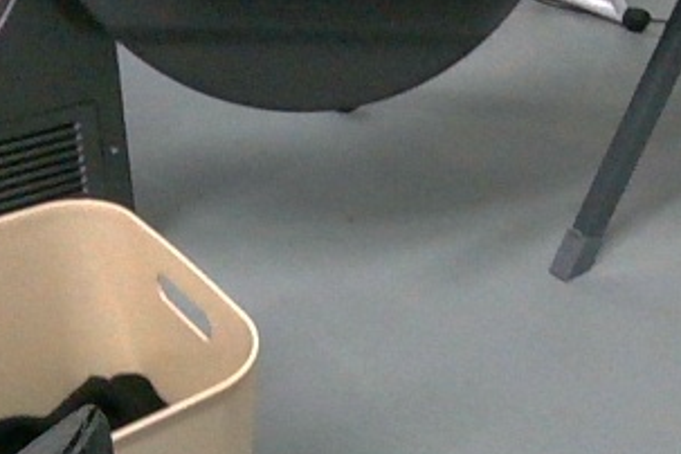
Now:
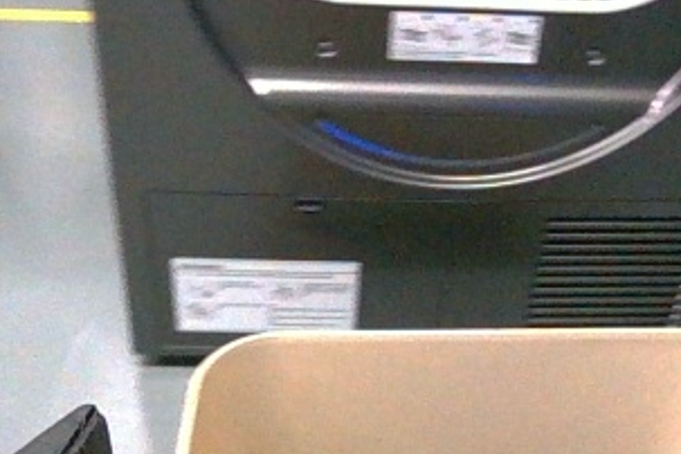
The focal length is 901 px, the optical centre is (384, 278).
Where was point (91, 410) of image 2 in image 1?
moved
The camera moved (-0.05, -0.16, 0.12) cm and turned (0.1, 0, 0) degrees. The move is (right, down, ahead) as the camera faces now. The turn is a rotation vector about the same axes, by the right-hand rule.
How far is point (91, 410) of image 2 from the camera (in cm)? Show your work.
Same point in image 1: it moved, so can't triangulate
Estimated depth ~ 10.1 cm
